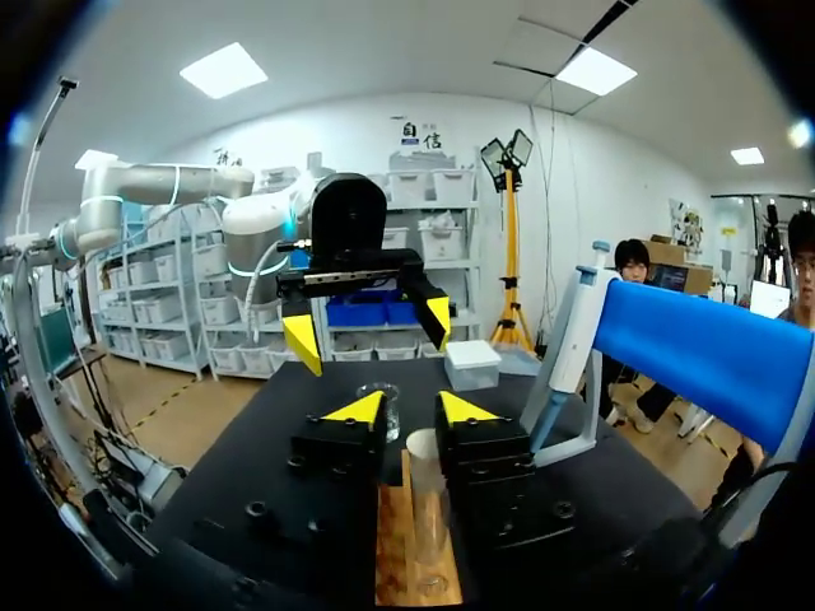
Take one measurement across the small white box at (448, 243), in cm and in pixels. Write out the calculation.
Real size: about 28.4 cm
Opposite edges: (422, 245), (463, 243)
Size in pixels = sqrt((463 - 422)^2 + (245 - 243)^2) = 41 px
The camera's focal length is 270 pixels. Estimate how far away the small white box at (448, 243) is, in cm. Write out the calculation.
Distance from the camera = focal length * real size / size in pixels = 270 * 28.4 / 41 = 187.0 cm
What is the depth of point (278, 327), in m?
1.888
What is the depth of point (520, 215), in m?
2.297
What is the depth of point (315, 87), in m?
1.749
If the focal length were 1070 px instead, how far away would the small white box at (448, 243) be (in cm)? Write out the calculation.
Distance from the camera = focal length * real size / size in pixels = 1070 * 28.4 / 41 = 741.2 cm
